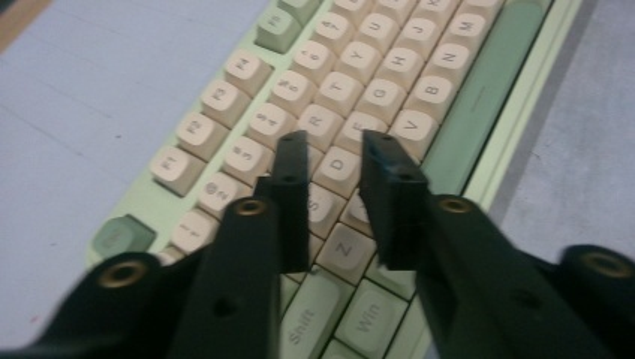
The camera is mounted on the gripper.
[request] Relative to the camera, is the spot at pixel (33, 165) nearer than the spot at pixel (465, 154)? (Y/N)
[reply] N
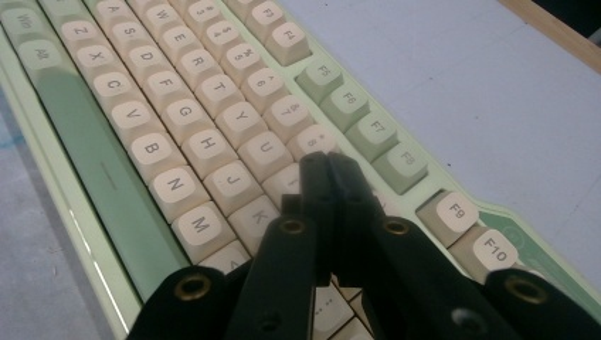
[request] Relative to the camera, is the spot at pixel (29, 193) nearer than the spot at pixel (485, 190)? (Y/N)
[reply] Y
